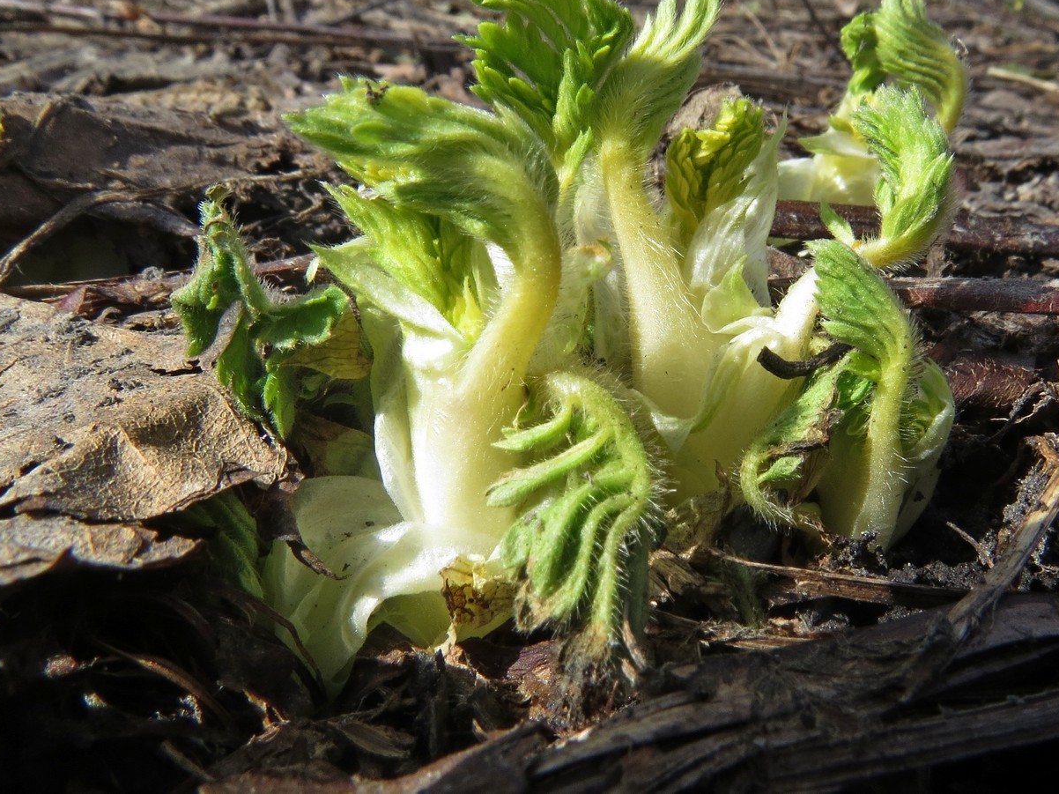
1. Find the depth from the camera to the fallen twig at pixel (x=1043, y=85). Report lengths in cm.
Approximately 44.0 centimetres
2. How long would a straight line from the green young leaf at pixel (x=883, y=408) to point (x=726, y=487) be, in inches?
Approximately 1.3 inches
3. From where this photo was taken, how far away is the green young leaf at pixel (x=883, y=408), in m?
Approximately 0.193 metres
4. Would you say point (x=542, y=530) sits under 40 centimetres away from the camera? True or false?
True
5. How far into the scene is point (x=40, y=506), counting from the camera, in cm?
Approximately 17.5 centimetres
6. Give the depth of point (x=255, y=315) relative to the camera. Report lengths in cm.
Approximately 19.2 centimetres
